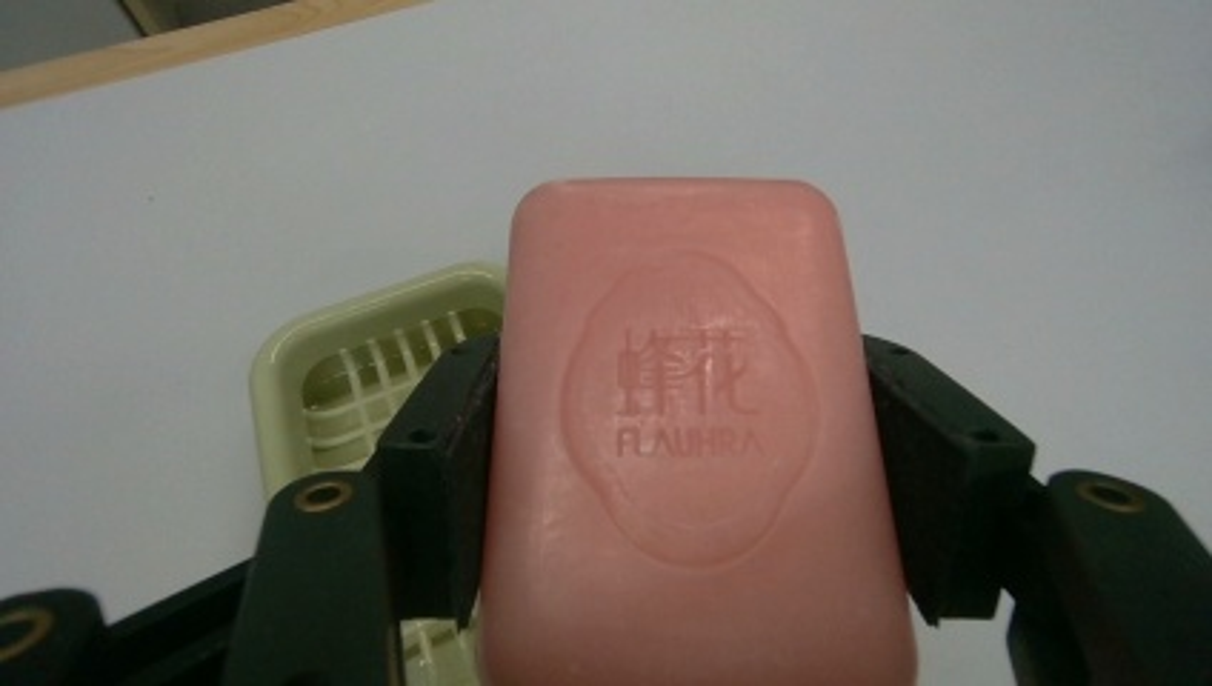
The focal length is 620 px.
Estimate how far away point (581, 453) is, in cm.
7.7
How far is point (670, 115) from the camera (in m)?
0.29
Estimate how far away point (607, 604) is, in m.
0.07
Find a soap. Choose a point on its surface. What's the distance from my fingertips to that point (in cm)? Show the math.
Where the fingertips would meet: at (659, 384), depth: about 11.4 cm
Soap: at (693, 564), depth: about 7.2 cm
Forward = object depth - fingertip depth = 7.2 - 11.4 = -4.2 cm
Right of the fingertips: about 0.0 cm
Down from the fingertips: about 1.8 cm
Straight-line distance = sqrt(forward^2 + right^2 + down^2) = sqrt((-4.2)^2 + 0.0^2 + 1.8^2) = 4.6 cm
